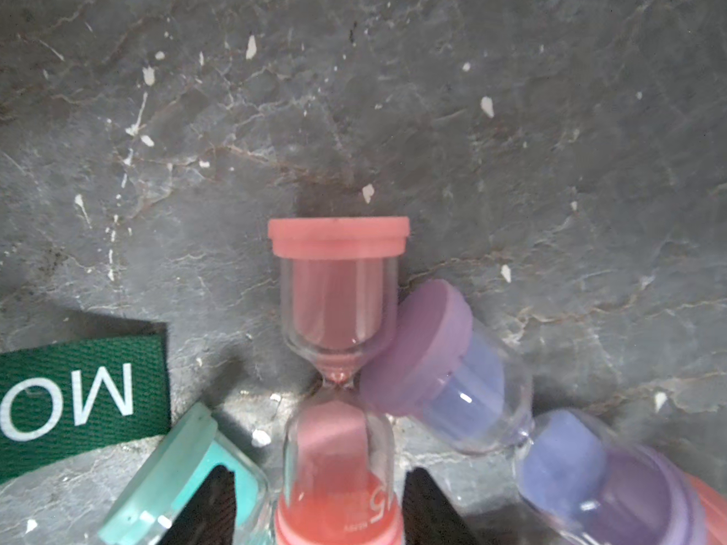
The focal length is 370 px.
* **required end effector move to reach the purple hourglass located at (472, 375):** 43 millimeters right, 12 millimeters up, 24 millimeters forward.
